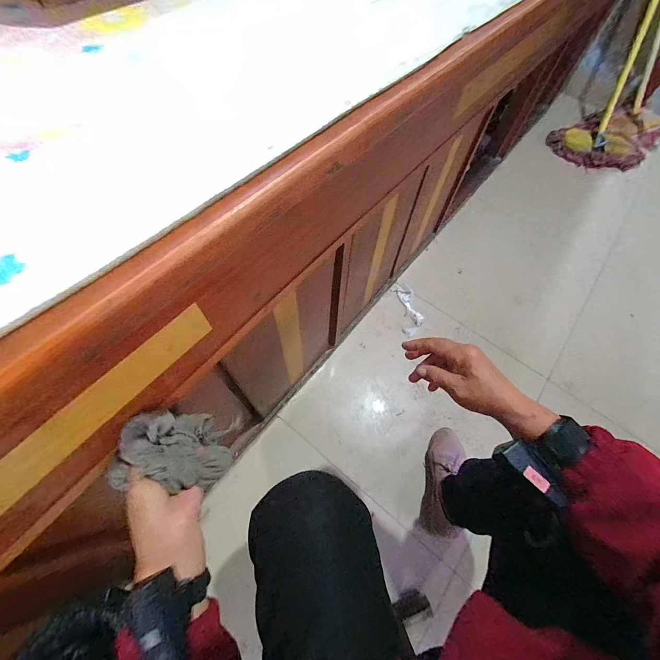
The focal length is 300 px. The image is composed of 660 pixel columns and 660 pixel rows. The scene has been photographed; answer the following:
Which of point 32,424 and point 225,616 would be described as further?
point 225,616

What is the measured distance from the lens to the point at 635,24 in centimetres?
120.9

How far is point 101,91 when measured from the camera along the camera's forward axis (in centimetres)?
29.8

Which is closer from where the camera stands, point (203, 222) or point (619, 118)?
point (203, 222)

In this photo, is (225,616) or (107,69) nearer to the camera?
(107,69)

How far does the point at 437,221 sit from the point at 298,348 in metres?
0.704

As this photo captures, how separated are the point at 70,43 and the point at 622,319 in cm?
153.6

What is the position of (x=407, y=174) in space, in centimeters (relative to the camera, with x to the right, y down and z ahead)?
(14.9, -30.2, 58.3)

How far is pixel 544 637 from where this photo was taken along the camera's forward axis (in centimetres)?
30.6

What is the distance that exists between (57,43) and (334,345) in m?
0.737

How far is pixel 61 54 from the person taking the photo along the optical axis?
32.2 centimetres

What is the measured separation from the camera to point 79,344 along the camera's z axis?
0.193 m

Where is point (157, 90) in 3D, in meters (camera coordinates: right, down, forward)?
(-0.180, -0.250, 0.313)

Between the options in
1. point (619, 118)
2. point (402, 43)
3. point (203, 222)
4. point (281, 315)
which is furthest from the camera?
point (619, 118)

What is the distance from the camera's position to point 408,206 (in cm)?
72.1

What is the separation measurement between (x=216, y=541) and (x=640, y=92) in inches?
91.10

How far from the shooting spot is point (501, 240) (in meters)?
1.071

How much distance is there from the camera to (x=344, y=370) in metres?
0.891

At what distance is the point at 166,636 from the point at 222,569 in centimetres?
50.7

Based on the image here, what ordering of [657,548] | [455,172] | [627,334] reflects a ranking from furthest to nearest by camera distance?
1. [627,334]
2. [455,172]
3. [657,548]

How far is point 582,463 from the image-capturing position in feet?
0.973

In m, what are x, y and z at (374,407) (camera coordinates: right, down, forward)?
(0.125, 0.218, 0.849)

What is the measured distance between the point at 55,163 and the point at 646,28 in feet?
6.556
